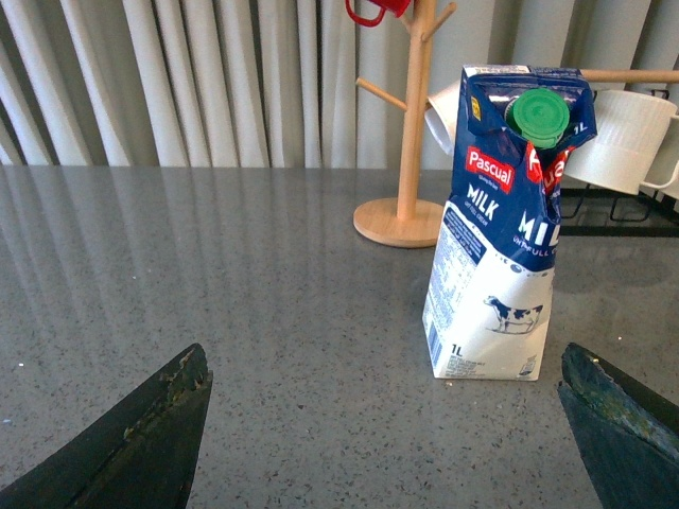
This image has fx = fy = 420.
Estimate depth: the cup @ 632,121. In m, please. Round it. ~0.43 m
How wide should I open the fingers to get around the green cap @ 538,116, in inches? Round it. ~1 in
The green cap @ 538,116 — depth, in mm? ~224 mm
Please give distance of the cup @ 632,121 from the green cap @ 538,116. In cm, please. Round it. ~30 cm
